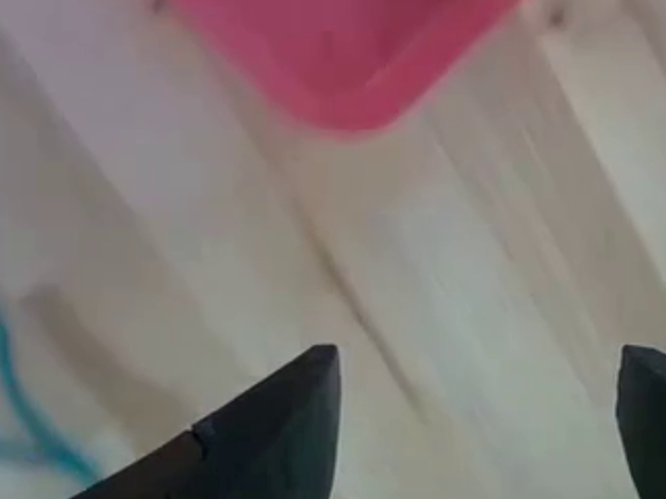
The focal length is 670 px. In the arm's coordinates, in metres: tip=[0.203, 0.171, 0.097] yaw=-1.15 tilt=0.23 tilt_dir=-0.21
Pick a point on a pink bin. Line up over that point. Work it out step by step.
Pink bin: at (342, 31)
Spot straight below the gripper: (414, 266)
Error right in the image ≈ -0.021 m
Error up in the image ≈ 0.073 m
Image right, in the arm's axes = (cos(yaw), sin(yaw)) = (cos(-1.15), sin(-1.15)) = (0.408, -0.913)
Image up, in the arm's axes = (-sin(yaw), cos(yaw)) = (0.913, 0.408)
Move = error right · image right + error up · image up = -0.021 · (0.408, -0.913) + 0.073 · (0.913, 0.408) = (0.058, 0.049) m
Goal = tip + move = (0.203, 0.171) + (0.058, 0.049) = (0.261, 0.220) m
Length of the move = √(0.058² + 0.049²) = 0.076 m
Lined up already (within 0.02 m)? 0.076 ≥ 0.02, so no
